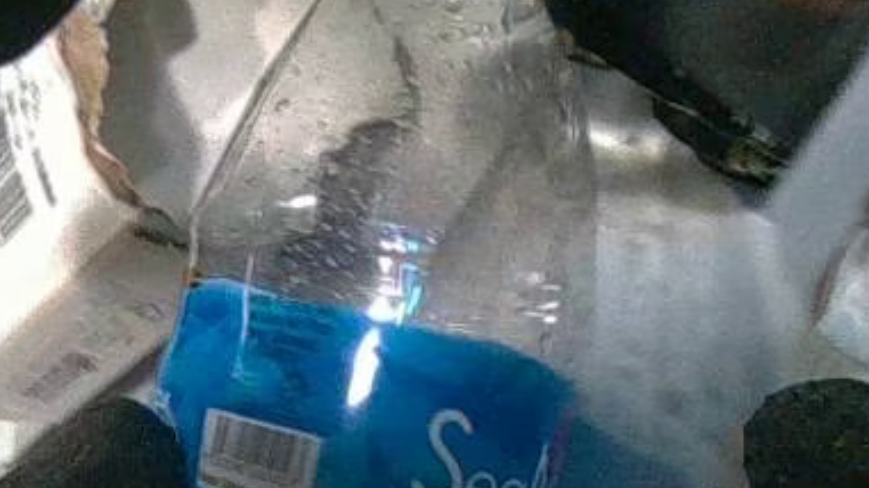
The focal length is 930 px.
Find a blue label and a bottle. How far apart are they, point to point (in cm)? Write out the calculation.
Blue label: pixel (347, 429), depth ≈ 9.5 cm
Bottle: pixel (368, 370), depth ≈ 9.5 cm
Offset across the image ≈ 0.6 cm
Depth offset = 9.5 − 9.5 = 0.0 cm
Distance = √(offset across the image² + depth offset²) = √(0.6² + 0.0²) = 0.6 cm
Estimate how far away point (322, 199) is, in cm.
10.2
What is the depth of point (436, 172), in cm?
10.5
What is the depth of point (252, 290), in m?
0.098
